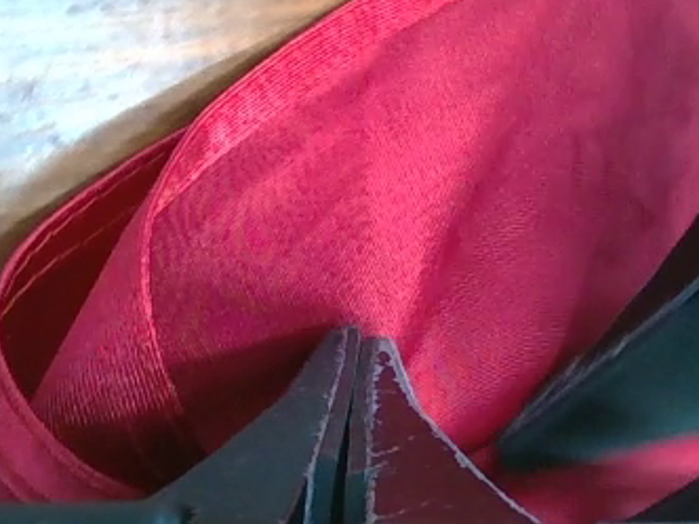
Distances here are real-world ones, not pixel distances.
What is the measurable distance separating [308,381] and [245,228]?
0.028 m

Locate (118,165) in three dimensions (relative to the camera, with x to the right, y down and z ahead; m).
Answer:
(-0.031, -0.013, 0.113)

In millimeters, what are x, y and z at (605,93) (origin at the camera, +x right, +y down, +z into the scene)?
(62, -41, 192)

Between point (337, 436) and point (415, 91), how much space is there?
7.5cm

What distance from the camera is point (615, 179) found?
204 millimetres

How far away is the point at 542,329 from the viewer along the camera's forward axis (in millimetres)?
198

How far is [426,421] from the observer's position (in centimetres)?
10.3

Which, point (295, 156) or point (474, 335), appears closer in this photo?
point (295, 156)

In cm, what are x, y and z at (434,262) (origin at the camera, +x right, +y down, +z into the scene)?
(1.8, 0.0, 16.7)

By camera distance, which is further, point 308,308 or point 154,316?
point 308,308

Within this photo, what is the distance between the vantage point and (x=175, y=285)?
0.125 m

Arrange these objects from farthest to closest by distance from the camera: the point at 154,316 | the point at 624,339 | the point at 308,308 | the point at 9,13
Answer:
the point at 624,339 → the point at 308,308 → the point at 154,316 → the point at 9,13

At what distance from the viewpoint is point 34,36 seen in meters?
0.101

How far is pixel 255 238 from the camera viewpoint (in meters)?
0.134

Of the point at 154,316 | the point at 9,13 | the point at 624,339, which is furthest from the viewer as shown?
the point at 624,339

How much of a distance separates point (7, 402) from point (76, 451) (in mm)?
15

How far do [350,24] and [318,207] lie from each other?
1.23 inches

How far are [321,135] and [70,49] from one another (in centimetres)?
4.5

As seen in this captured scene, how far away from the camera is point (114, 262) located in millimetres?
115

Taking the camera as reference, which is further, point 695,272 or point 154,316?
point 695,272

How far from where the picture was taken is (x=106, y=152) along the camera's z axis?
0.113 meters

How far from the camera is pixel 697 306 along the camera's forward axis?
0.534 ft

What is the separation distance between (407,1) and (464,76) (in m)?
0.024
